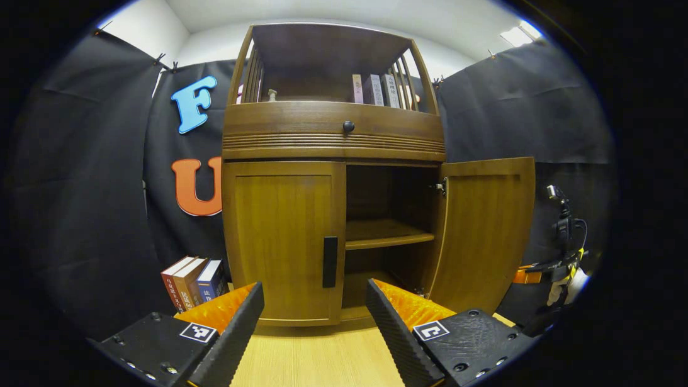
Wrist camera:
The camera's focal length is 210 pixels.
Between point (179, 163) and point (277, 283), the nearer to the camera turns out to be point (277, 283).
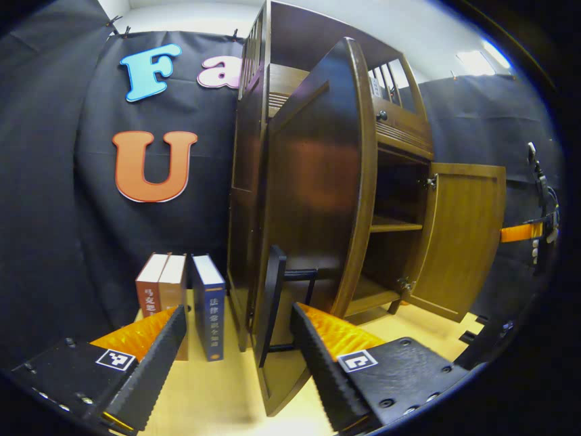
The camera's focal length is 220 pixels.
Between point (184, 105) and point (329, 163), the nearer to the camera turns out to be point (329, 163).
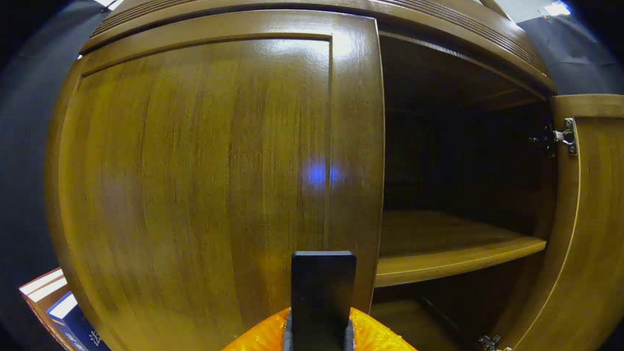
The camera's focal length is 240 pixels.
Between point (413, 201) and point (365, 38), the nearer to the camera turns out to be point (365, 38).
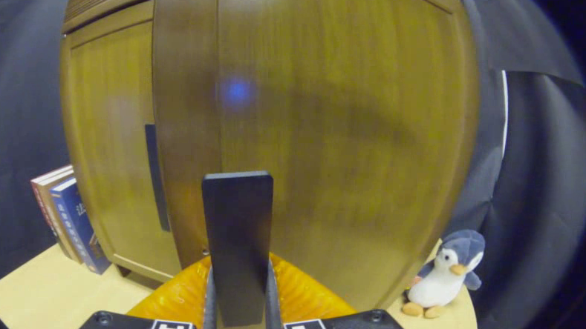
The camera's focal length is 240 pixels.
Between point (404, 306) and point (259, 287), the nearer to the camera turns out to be point (259, 287).
